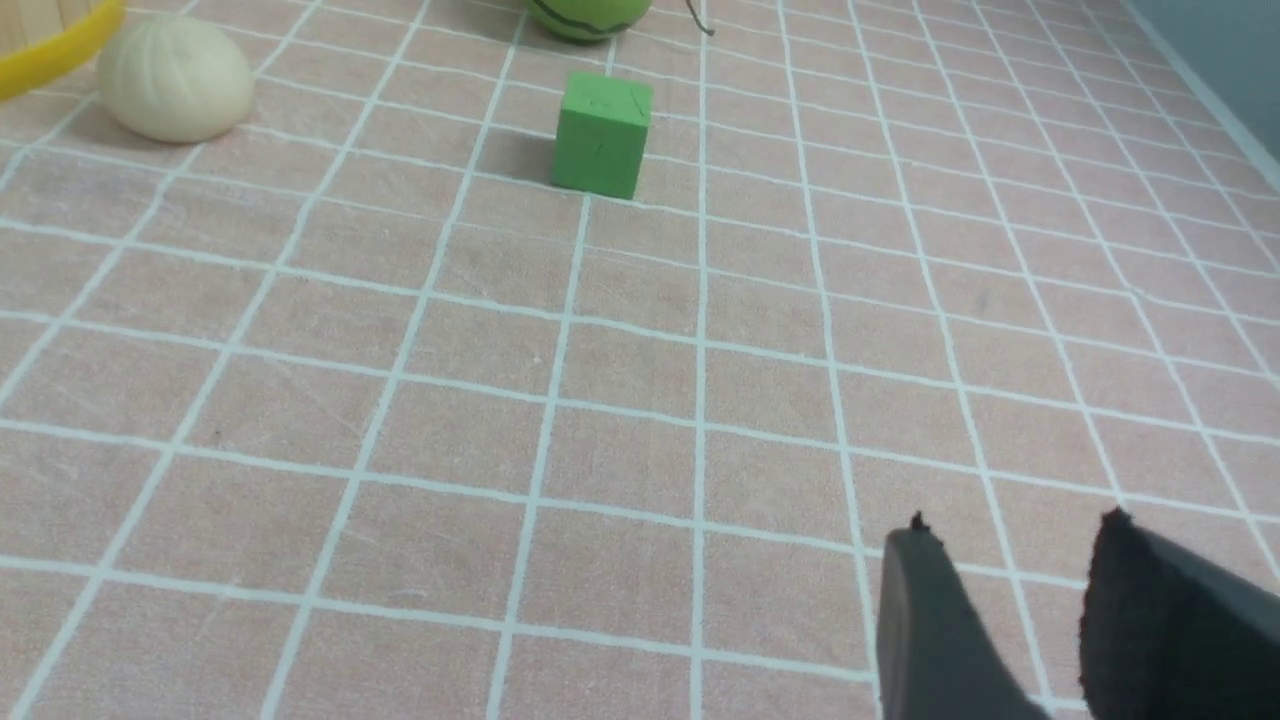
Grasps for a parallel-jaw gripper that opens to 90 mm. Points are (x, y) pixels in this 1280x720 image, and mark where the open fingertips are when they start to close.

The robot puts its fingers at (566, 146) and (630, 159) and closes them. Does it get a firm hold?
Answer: No

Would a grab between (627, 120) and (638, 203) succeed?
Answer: Yes

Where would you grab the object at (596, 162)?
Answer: [[531, 139], [664, 166]]

